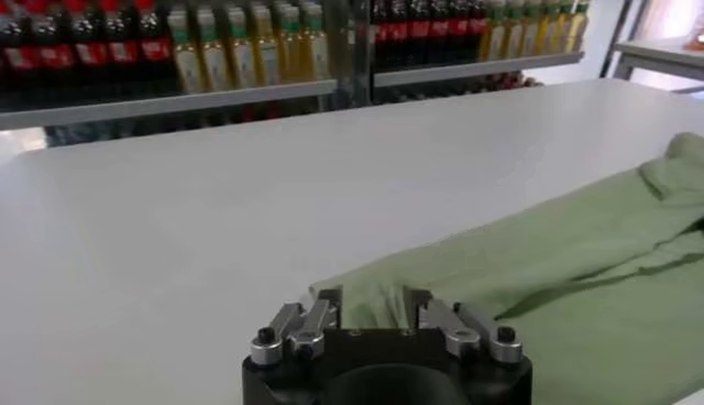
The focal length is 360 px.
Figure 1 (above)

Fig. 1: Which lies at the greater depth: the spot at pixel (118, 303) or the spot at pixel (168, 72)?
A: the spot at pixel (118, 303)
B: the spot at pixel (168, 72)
B

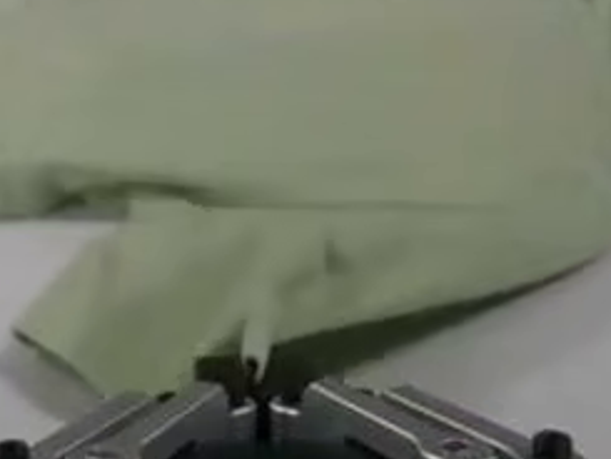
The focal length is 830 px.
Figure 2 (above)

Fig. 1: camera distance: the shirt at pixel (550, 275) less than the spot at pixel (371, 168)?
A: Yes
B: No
A

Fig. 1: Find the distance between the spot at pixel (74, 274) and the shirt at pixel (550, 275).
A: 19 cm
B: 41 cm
B

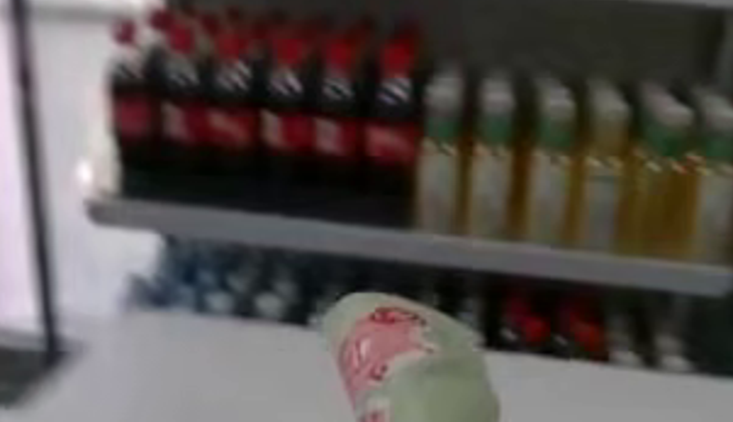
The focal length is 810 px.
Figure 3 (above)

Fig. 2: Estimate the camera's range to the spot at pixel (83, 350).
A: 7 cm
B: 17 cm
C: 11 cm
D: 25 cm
D

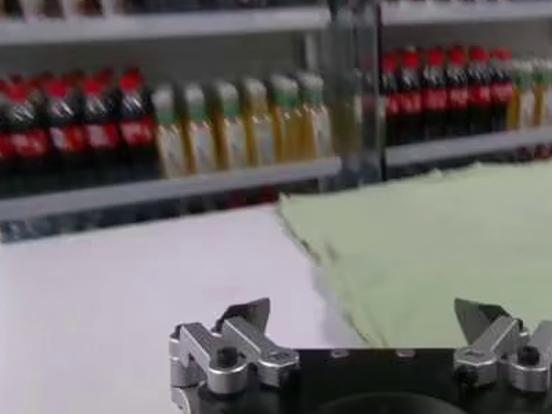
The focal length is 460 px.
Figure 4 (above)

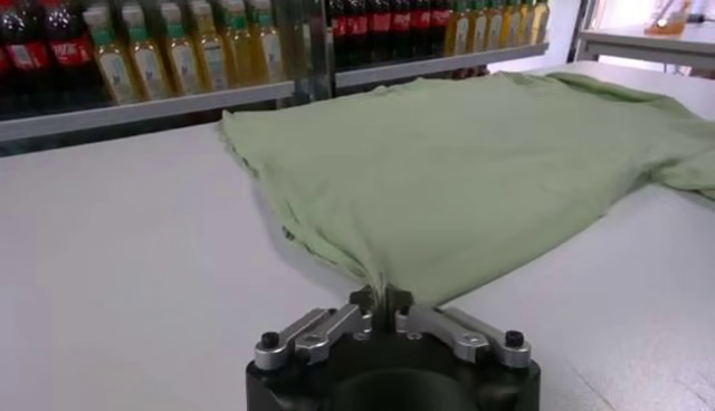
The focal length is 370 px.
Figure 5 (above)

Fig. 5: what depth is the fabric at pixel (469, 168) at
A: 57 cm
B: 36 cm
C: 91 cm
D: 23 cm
B

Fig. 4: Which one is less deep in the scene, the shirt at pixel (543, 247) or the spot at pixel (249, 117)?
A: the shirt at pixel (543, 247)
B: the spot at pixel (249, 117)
A

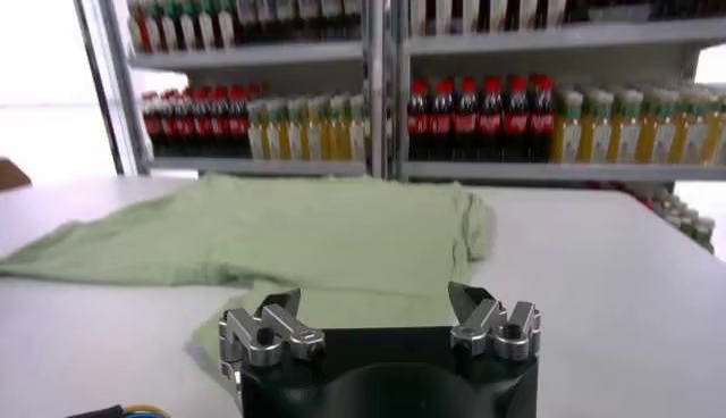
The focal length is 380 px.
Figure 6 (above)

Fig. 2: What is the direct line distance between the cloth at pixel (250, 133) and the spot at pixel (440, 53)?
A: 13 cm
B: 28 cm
A

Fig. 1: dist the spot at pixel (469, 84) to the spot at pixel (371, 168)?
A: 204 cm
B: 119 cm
B

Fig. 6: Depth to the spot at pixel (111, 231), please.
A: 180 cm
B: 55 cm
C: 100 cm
B

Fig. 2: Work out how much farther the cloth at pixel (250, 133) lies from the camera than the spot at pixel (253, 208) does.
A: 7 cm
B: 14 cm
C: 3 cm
A

